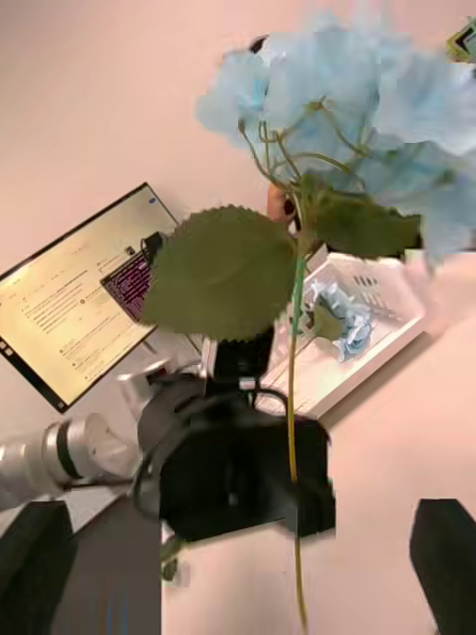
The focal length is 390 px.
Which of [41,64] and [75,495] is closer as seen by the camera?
[41,64]

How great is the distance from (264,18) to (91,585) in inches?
123.79

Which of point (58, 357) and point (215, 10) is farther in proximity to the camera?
point (215, 10)

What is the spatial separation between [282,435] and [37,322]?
5.795 ft

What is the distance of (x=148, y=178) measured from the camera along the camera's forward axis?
2.194 meters

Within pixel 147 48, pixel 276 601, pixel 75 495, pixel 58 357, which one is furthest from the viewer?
pixel 75 495

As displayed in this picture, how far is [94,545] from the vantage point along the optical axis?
7.572 feet

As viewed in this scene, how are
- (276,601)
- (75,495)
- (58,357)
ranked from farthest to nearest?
(75,495), (58,357), (276,601)

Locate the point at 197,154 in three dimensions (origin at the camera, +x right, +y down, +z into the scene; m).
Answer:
(-0.200, -0.938, 2.214)

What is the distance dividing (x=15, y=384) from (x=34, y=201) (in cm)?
104.6

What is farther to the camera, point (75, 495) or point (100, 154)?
point (75, 495)

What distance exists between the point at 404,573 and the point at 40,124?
2405mm

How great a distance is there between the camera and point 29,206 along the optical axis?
2105mm

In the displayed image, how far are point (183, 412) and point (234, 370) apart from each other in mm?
43

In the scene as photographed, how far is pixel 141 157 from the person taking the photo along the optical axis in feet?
7.089

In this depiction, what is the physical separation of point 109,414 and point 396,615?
2294mm

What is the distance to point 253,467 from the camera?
222mm

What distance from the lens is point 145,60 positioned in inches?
80.56

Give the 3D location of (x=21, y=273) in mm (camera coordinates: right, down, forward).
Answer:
(-943, -203, 1727)

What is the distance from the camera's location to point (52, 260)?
180.7cm

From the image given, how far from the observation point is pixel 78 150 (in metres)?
2.093

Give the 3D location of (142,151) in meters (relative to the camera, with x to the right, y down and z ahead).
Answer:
(-0.503, -0.931, 2.154)

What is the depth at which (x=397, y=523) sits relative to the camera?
388mm
